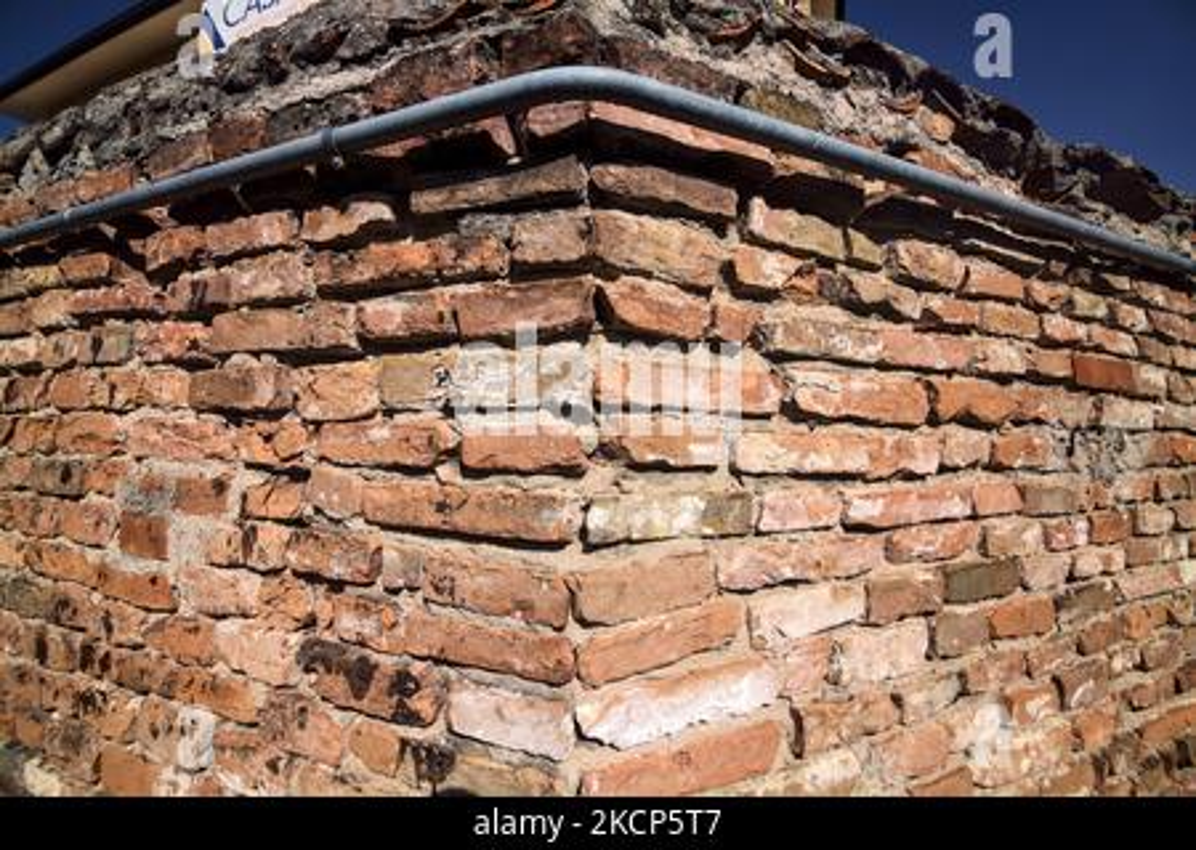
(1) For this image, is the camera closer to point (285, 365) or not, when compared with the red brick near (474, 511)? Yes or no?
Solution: no
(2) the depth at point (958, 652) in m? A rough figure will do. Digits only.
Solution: 1.4
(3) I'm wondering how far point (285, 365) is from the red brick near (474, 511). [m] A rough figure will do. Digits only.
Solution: 0.4
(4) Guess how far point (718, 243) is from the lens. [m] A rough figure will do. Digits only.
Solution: 1.2
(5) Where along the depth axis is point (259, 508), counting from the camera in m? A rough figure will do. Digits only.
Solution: 1.3
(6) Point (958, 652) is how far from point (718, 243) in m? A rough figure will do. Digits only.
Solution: 0.7
